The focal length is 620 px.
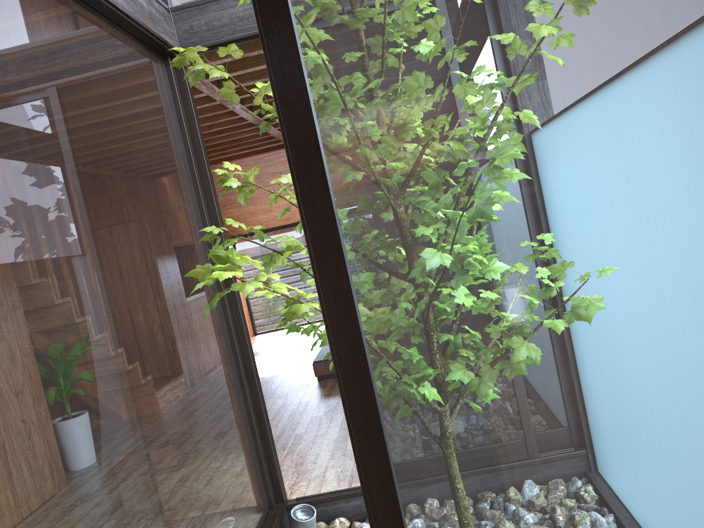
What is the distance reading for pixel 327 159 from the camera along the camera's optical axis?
93 centimetres

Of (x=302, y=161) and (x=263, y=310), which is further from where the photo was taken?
(x=263, y=310)

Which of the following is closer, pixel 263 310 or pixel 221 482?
pixel 221 482

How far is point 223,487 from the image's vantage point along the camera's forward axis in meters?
2.54

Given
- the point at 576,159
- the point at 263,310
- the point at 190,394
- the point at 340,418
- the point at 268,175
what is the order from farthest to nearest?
the point at 263,310, the point at 268,175, the point at 340,418, the point at 190,394, the point at 576,159

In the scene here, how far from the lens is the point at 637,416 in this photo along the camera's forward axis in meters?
0.92

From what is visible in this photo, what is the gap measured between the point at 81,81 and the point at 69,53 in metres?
0.09

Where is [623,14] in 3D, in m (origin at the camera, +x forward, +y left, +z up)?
(0.88, -0.38, 0.35)

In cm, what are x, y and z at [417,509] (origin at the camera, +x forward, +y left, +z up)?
(96, -10, -38)

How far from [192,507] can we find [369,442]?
153cm

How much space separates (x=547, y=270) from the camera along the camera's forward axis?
914mm

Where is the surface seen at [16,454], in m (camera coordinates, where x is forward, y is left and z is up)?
(1.39, 0.74, -0.42)

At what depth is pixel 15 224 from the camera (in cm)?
156

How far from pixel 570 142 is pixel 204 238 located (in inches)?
54.9

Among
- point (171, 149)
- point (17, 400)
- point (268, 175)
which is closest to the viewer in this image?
point (17, 400)

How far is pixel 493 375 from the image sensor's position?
0.93m

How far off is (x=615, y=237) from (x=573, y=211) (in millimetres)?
72

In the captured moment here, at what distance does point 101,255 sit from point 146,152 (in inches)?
27.1

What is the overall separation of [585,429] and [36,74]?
173 centimetres

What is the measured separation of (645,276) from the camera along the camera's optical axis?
0.90 metres

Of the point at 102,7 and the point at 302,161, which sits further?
the point at 102,7

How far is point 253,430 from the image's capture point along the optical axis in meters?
3.05

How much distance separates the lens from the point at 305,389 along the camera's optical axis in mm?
5438
